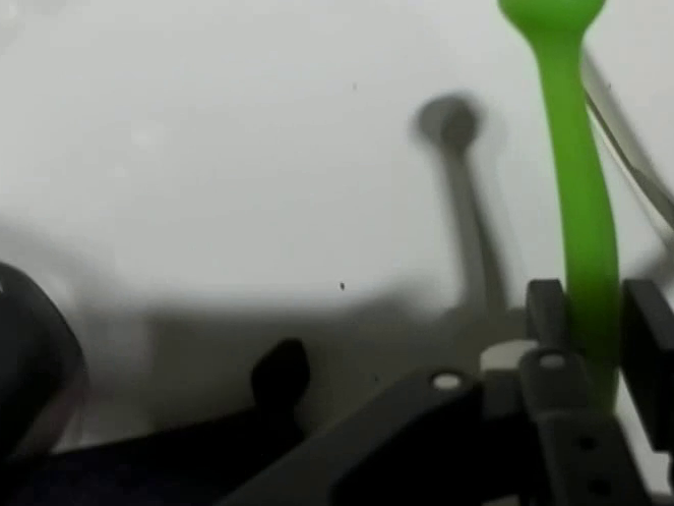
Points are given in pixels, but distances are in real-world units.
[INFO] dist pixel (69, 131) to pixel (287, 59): 6.6cm
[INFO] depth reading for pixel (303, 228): 23.4cm
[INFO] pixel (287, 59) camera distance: 21.9cm
